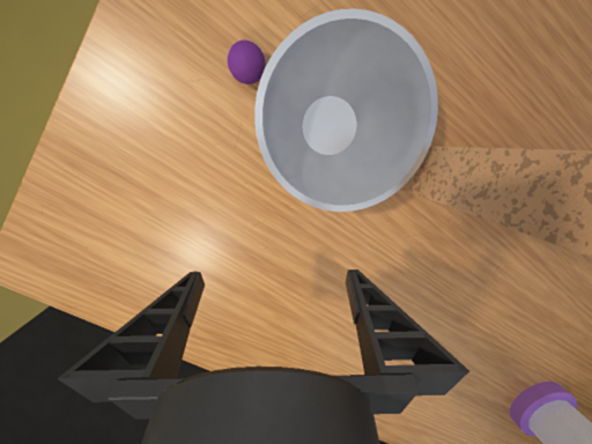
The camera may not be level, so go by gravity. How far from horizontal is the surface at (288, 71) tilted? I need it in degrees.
65°.
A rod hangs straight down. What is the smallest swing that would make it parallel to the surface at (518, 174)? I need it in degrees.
0°.
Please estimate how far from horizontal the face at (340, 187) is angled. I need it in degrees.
61°.
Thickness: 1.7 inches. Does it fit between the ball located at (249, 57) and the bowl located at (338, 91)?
Nope.
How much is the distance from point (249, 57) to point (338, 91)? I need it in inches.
3.1 inches.
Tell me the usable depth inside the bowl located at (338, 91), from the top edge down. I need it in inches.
2.3 inches.
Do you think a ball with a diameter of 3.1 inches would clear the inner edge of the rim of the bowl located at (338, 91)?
Yep.
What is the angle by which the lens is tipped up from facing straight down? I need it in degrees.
19°.
